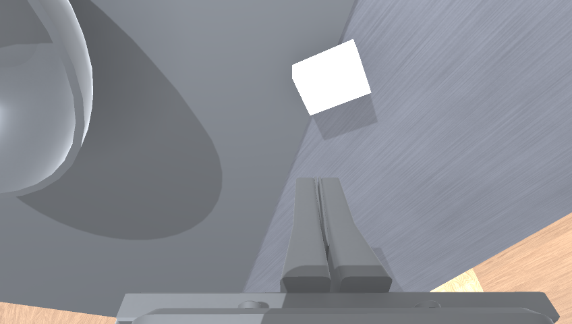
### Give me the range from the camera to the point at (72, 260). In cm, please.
25.9 centimeters or so.

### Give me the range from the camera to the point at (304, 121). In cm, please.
17.3 centimeters or so.

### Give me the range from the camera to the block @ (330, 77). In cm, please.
14.3 centimeters or so.

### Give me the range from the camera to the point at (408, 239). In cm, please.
23.8 centimeters or so.

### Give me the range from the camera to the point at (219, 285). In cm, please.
28.0 centimeters or so.

